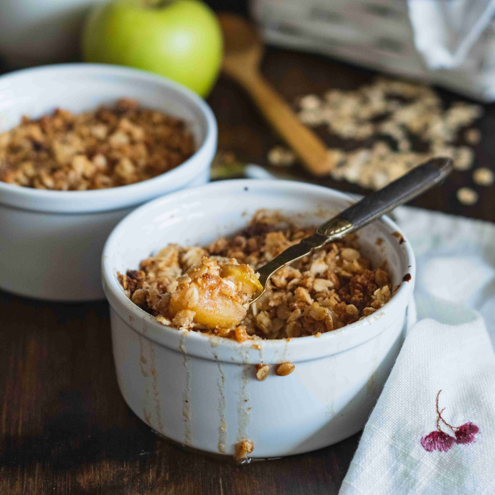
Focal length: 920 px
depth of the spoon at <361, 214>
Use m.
The depth is 0.314 m.
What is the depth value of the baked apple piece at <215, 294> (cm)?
The baked apple piece at <215, 294> sits about 27.8 cm away.
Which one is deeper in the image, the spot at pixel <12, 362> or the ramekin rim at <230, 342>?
The spot at pixel <12, 362> is the farther one.
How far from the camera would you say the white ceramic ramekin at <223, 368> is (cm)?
26.9 cm or so.
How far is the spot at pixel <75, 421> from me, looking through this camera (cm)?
30.4 cm, roughly.
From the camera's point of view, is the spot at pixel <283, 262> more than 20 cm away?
yes
